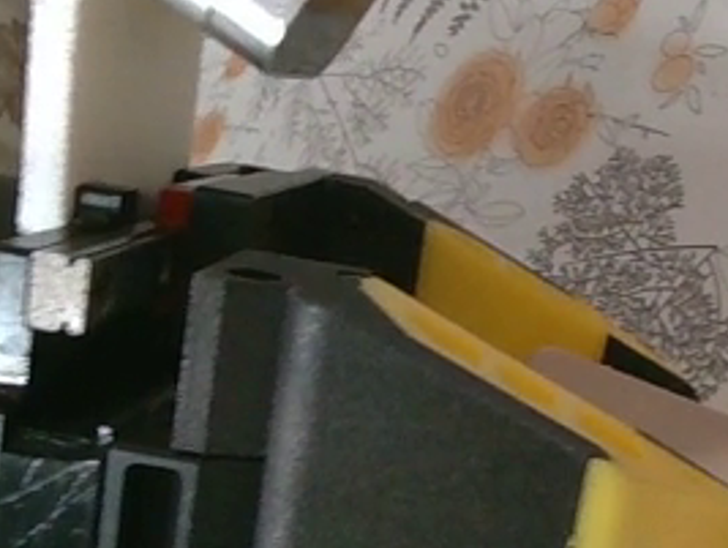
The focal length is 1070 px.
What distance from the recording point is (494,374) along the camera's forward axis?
119 millimetres

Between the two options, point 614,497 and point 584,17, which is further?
point 584,17

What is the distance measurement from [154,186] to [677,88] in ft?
0.555

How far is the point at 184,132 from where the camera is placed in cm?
17.0

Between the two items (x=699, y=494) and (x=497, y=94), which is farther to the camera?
(x=497, y=94)

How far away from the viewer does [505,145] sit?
0.330 meters

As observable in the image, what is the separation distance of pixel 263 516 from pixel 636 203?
186 mm

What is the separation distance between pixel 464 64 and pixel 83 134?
23.2 cm

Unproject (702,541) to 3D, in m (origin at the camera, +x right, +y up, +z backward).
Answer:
(0.040, -0.032, -0.122)

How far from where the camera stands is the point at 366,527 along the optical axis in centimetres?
11.5

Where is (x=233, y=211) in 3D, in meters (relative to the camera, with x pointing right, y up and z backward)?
(-0.018, 0.009, -0.155)

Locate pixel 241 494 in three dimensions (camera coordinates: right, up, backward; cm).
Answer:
(-1.3, -2.5, -12.3)

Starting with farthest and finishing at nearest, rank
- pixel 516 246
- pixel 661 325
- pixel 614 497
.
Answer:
pixel 516 246 > pixel 661 325 > pixel 614 497

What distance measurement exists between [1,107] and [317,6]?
59.6 centimetres

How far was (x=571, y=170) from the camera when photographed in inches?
11.90

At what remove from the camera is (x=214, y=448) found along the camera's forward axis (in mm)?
122

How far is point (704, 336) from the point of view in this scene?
0.802 ft

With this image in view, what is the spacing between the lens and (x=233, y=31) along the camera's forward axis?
5.60 inches

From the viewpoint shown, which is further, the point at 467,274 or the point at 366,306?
the point at 467,274

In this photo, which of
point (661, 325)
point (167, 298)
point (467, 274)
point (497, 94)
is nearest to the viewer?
point (167, 298)

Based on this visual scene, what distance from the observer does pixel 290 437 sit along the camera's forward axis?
0.115 meters

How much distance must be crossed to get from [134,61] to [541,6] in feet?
0.708

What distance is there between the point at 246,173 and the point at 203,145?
30.5 cm
